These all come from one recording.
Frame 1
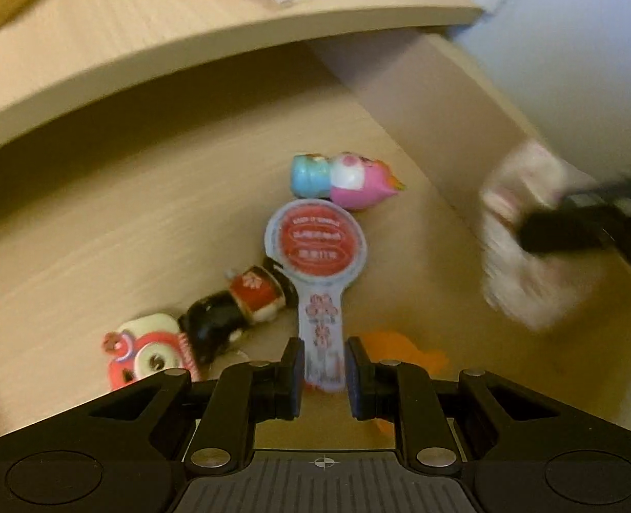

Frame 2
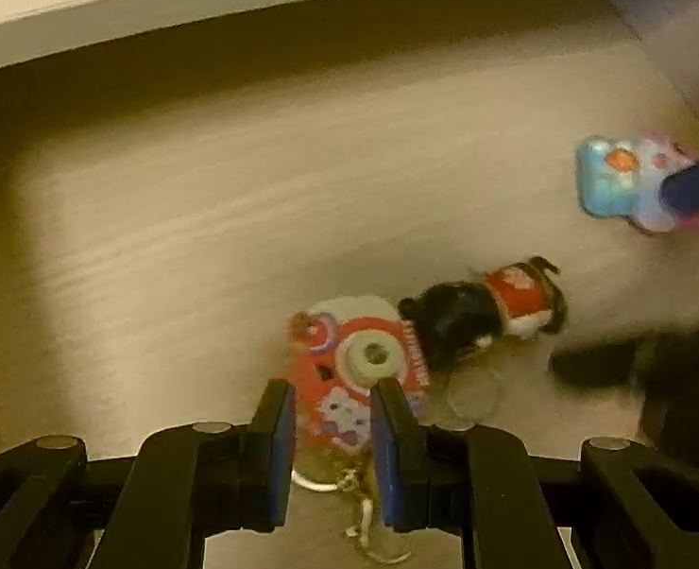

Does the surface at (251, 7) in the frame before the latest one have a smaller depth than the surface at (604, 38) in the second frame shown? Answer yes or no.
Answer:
yes
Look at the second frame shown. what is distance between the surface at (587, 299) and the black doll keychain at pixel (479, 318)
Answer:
6 cm
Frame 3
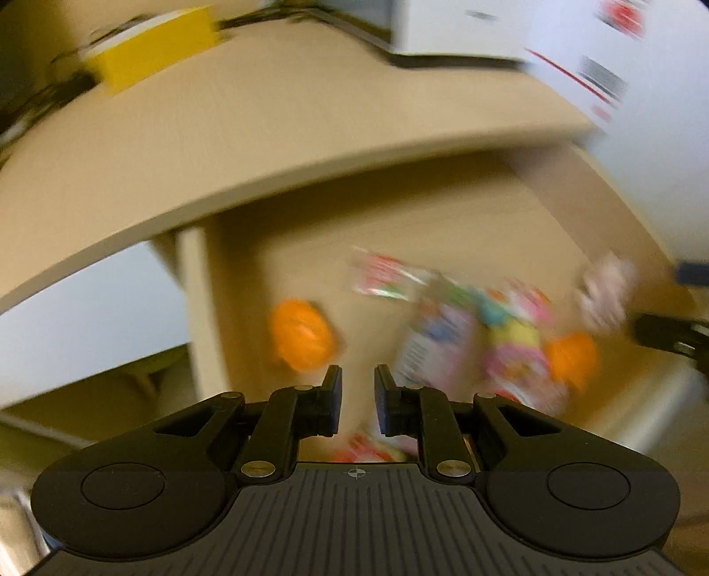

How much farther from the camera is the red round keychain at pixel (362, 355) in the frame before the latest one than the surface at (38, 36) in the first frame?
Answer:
12 cm
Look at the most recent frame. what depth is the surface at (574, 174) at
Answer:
33 cm
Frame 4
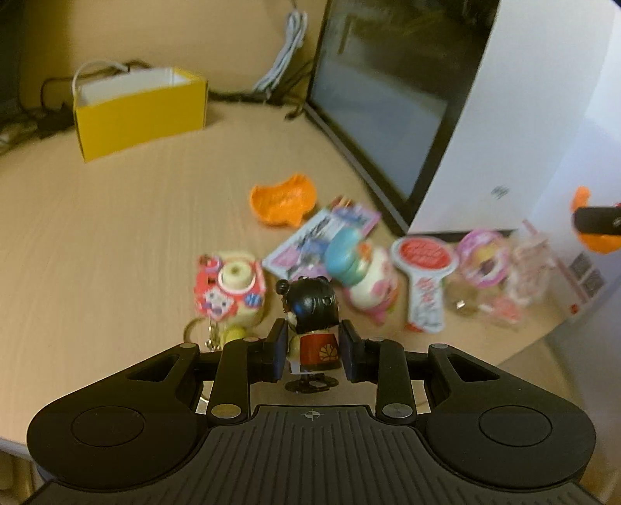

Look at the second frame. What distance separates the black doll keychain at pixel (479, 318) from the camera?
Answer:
26 cm
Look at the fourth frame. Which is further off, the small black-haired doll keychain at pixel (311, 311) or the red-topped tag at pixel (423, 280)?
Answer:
the red-topped tag
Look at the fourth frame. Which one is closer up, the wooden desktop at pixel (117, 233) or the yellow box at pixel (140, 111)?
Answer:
the wooden desktop
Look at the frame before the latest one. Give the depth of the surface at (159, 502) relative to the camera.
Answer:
4 cm
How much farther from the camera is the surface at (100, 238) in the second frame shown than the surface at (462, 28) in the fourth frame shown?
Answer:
11 cm
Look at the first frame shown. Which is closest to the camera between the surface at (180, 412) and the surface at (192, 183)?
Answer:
the surface at (180, 412)
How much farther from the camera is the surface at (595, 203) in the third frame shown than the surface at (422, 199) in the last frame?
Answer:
6 cm
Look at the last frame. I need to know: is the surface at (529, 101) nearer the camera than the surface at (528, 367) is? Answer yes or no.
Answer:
yes
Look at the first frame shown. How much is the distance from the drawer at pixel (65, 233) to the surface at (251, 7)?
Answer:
19 cm
